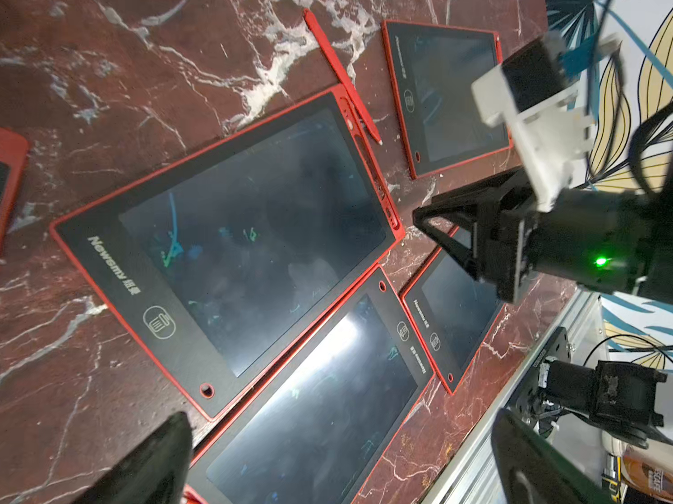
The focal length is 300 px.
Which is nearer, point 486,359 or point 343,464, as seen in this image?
point 343,464

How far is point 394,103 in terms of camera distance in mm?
301

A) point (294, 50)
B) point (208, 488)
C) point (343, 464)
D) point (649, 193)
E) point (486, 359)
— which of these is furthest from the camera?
point (486, 359)

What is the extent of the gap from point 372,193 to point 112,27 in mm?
205

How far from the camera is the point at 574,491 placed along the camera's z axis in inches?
2.47

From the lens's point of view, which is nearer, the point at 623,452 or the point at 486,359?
the point at 486,359

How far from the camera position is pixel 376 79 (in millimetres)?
286

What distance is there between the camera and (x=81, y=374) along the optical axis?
166 millimetres

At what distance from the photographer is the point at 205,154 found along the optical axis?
0.653 ft

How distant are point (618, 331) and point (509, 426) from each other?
0.83 metres

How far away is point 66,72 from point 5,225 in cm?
8.0

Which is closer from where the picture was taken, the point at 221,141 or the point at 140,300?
the point at 140,300

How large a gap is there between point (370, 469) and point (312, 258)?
194 millimetres

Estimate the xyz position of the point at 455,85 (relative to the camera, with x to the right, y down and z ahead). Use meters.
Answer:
(0.139, -0.182, 0.351)

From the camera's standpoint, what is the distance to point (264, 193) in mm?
222

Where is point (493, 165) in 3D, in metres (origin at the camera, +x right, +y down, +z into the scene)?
(0.213, -0.110, 0.409)

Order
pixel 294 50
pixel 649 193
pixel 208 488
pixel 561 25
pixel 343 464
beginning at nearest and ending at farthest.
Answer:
pixel 649 193 → pixel 208 488 → pixel 294 50 → pixel 343 464 → pixel 561 25

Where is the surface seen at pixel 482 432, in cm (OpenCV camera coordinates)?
(19.3, 22.2, 39.7)

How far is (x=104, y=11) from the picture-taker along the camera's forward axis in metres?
0.17

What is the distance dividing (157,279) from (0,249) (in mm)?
67

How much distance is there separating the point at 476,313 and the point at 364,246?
19.7 centimetres

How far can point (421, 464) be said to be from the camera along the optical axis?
12.89 inches

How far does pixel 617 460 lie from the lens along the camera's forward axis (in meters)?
0.65
